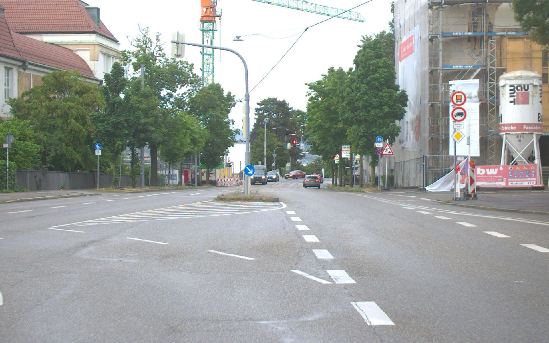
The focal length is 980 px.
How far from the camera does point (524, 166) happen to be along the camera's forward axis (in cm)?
5404

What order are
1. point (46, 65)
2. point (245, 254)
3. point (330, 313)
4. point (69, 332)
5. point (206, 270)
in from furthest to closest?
point (46, 65) > point (245, 254) > point (206, 270) > point (330, 313) > point (69, 332)

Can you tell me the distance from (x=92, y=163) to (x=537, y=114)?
2850 cm

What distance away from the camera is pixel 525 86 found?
178 ft

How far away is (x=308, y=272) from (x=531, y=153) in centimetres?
4414

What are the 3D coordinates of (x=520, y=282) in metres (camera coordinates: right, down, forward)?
(3.04, 1.39, 12.02)

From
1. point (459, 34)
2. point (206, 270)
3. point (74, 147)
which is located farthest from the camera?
point (74, 147)

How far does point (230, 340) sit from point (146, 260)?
622 cm

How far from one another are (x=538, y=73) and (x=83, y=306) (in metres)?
47.7

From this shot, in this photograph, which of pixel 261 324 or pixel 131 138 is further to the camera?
pixel 131 138

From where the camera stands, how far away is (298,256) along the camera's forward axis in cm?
1494

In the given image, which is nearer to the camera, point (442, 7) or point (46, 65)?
point (442, 7)

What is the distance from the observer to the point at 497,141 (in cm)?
5981

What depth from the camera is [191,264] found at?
45.8 ft

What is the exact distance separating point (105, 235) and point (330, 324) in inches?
397

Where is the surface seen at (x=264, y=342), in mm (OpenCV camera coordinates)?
(-69, 1424, 8035)

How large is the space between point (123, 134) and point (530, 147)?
2462 cm

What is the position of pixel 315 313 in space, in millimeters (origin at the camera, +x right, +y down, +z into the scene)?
(415, 1397, 9450)

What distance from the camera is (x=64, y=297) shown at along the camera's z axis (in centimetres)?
1040

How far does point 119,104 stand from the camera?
61.4 m

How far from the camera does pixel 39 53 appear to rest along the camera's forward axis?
76998 mm

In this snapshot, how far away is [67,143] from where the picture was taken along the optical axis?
62.9 metres

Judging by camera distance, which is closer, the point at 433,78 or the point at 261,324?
the point at 261,324
